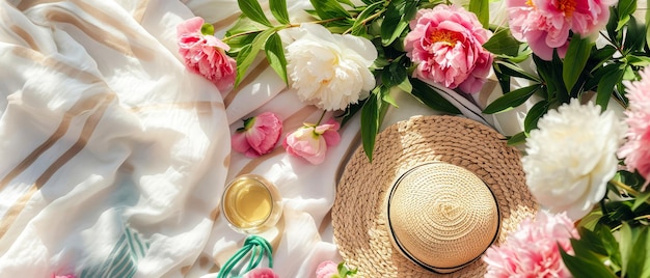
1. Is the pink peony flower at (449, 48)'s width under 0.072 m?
no
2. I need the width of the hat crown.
approximately 0.16 m
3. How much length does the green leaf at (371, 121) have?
approximately 0.11 m
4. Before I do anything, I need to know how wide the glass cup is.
approximately 0.09 m
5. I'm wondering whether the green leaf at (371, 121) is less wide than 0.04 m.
yes
